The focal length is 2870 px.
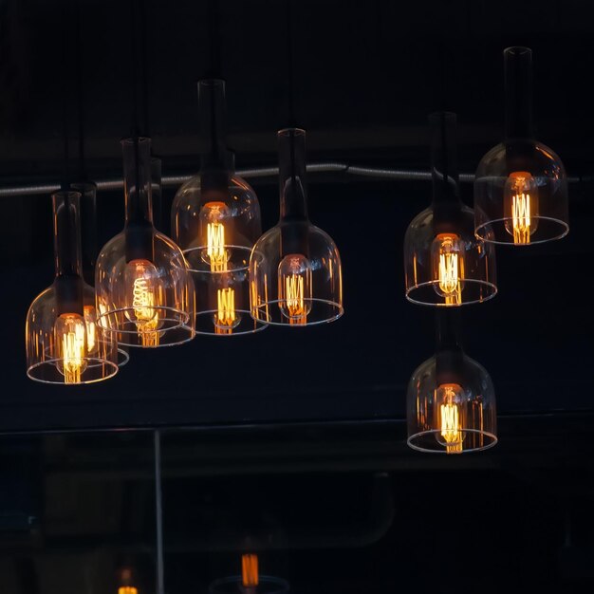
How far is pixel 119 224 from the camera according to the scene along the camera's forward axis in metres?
8.06

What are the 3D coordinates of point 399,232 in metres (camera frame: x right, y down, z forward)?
(0.29, -0.18, 8.09)

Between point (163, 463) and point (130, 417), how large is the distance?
0.52ft

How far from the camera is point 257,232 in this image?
17.4 ft

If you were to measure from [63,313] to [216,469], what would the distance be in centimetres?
279

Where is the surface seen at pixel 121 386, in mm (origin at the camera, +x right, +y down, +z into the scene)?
(-495, 253, 8109)

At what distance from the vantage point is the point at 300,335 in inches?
321

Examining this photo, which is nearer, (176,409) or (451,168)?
(451,168)

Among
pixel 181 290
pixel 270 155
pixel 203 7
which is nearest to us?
pixel 181 290

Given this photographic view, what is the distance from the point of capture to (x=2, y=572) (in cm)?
802

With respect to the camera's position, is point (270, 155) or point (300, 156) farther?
point (270, 155)

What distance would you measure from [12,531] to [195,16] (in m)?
2.21

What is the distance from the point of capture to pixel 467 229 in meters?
5.32

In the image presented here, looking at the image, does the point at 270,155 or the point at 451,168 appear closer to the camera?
the point at 451,168

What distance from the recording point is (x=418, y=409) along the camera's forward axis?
6.11 m

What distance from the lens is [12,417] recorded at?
320 inches

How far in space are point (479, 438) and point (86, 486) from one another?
2323mm

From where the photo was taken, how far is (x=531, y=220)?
5211mm

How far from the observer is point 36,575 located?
26.3 feet

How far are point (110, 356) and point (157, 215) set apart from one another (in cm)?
33

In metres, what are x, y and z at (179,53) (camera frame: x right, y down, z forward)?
(-0.27, -0.56, 6.62)

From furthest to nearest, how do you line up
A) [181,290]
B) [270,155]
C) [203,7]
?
1. [270,155]
2. [203,7]
3. [181,290]

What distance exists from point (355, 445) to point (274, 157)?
0.91 m
